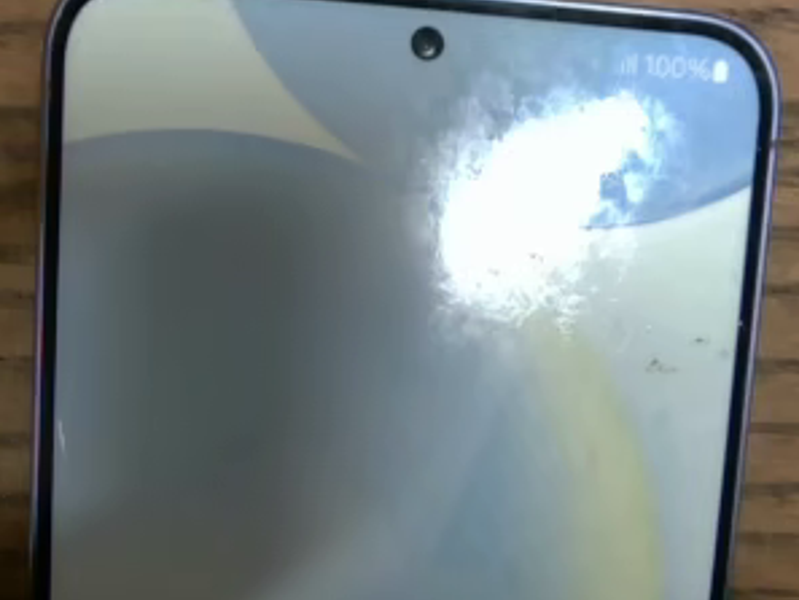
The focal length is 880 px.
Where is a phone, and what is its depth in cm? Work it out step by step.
Location: (404, 189)
Edge pixels: (39, 405), (743, 424)
Size in pixels = sqrt((743 - 39)^2 + (424 - 405)^2) = 704 px
Real size ≈ 8.1 cm
Distance = focal length * real size / size in pixels = 880 * 8.1 / 704 = 10.1 cm
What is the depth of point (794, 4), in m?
0.100
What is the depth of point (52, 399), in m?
0.095
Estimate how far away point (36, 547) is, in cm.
9.7
